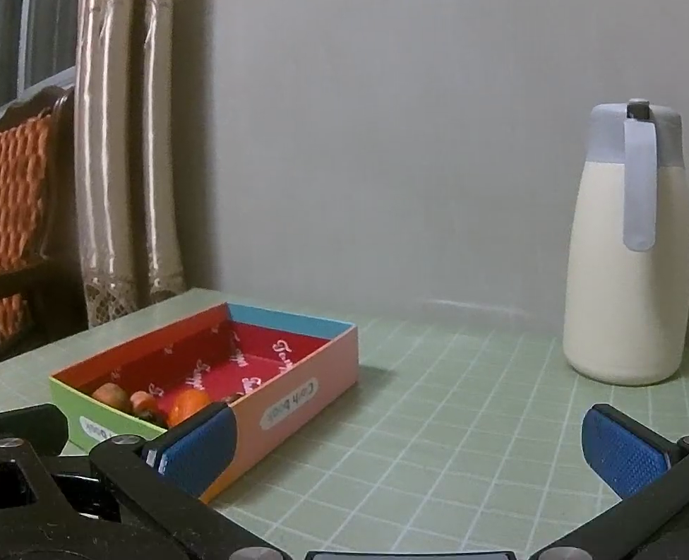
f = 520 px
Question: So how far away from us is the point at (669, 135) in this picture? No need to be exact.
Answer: about 40 centimetres

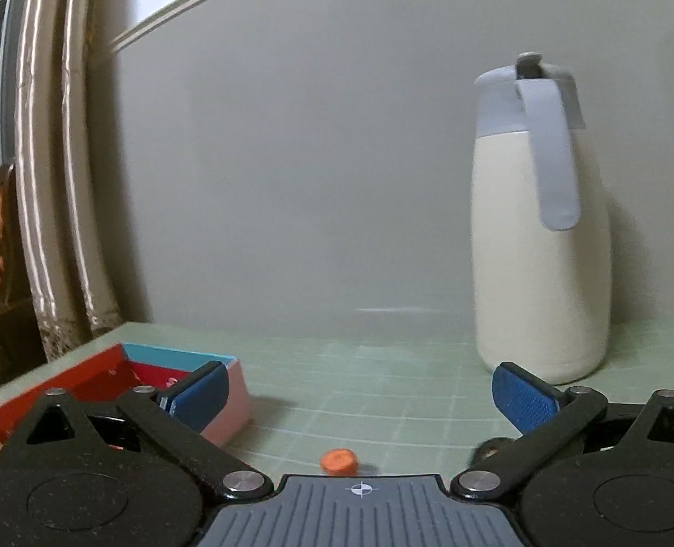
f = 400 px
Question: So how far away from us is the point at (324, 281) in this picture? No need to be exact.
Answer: about 54 centimetres

